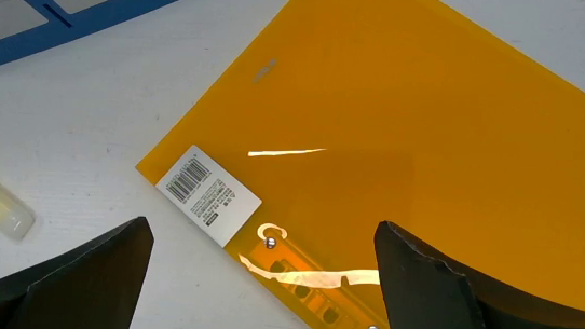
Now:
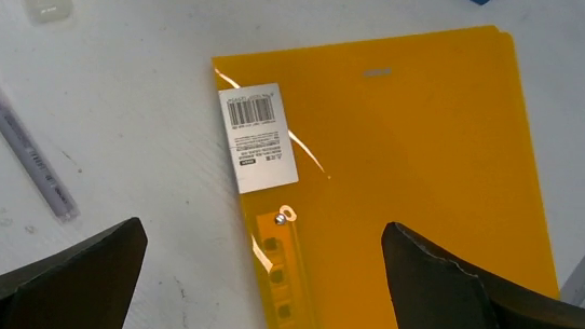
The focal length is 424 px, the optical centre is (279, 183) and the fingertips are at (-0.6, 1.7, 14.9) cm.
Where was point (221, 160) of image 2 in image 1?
[196, 233]
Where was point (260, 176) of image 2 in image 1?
[229, 221]
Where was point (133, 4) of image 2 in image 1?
[68, 177]
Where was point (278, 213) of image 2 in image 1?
[265, 239]
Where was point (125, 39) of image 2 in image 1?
[78, 203]
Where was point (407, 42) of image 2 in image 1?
[272, 29]
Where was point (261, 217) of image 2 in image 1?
[254, 251]
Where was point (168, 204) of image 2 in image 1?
[186, 297]
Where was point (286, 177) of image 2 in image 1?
[250, 206]
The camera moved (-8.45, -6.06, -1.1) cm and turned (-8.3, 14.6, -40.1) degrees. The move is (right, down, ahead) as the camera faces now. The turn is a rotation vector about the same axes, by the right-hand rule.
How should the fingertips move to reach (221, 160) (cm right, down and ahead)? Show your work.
Same point in image 1: (196, 233)
Lens distortion: small
Without the rotation = (196, 233) rotated by (8.3, -14.6, 40.1) degrees = (91, 67)
Disparity in x = 91 - 221 = -130 px
Pixels from centre = 91 - 279 = -188 px
Depth = (focal length · move right - pixels from centre · move ahead) / disparity = (424 · (-8.45) - (-188) · (-1.1)) / (-130) = (-3582.8 - 206.8) / (-130) = -3789.6 / (-130) = 29.2 cm
Right of the camera = (x - centre x) · depth / focal length = (221 - 279) · 29.2 / 424 = -4.0 cm
Down from the camera = (y - centre y) · depth / focal length = (160 - 183) · 29.2 / 424 = -1.6 cm
From the fingertips = (right, down, depth) - fingertips = (-4.0, -1.6, 29.2) - (-0.6, 1.7, 14.9) = (-3.4, -3.3, 14.3) cm
If I closed now, would that point be between the fingertips? no
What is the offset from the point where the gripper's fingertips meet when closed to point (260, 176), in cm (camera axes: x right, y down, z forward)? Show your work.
Same point in image 1: (229, 221)
Lens distortion: small
Without the rotation = (229, 221) rotated by (8.3, -14.6, 40.1) degrees = (130, 82)
Disparity in x = 130 - 260 = -130 px
Pixels from centre = 130 - 279 = -149 px
Depth = (focal length · move right - pixels from centre · move ahead) / disparity = (424 · (-8.45) - (-149) · (-1.1)) / (-130) = (-3582.8 - 163.9) / (-130) = -3746.7 / (-130) = 28.8 cm
Right of the camera = (x - centre x) · depth / focal length = (260 - 279) · 28.8 / 424 = -1.3 cm
Down from the camera = (y - centre y) · depth / focal length = (176 - 183) · 28.8 / 424 = -0.5 cm
From the fingertips = (right, down, depth) - fingertips = (-1.3, -0.5, 28.8) - (-0.6, 1.7, 14.9) = (-0.7, -2.2, 13.9) cm
If I closed now, would that point be between the fingertips? no
